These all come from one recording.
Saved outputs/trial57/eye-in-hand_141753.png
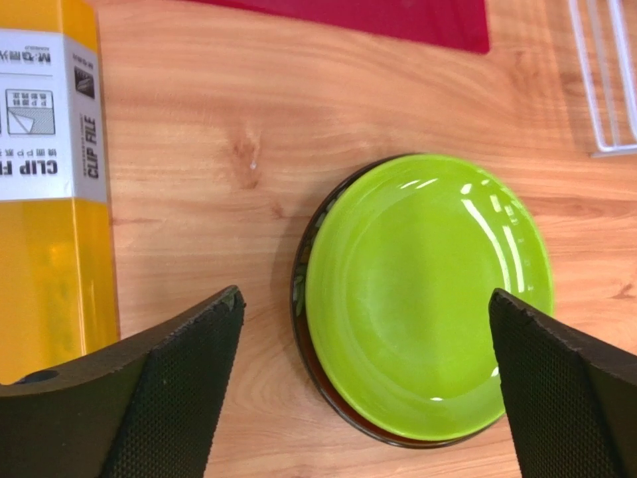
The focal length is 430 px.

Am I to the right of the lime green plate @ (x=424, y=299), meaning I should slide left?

No.

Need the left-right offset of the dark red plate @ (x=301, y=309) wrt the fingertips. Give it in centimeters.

Maybe 3.1 cm left.

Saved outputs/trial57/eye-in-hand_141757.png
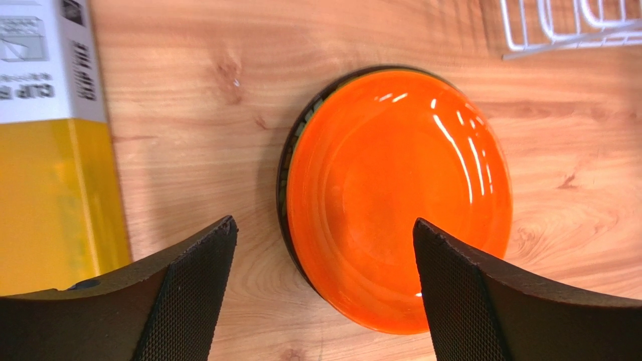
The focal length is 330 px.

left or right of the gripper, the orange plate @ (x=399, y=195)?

Right, no doubt.

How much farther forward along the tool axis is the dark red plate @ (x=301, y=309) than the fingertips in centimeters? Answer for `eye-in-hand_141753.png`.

Approximately 2.7 cm.

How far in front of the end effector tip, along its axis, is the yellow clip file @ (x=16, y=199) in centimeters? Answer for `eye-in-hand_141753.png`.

Approximately 3.9 cm.

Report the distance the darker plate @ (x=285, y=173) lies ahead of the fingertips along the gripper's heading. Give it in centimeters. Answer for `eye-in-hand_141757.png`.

3.4 cm forward.

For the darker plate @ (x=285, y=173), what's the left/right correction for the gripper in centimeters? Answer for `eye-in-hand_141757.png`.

Close to 2.1 cm left.

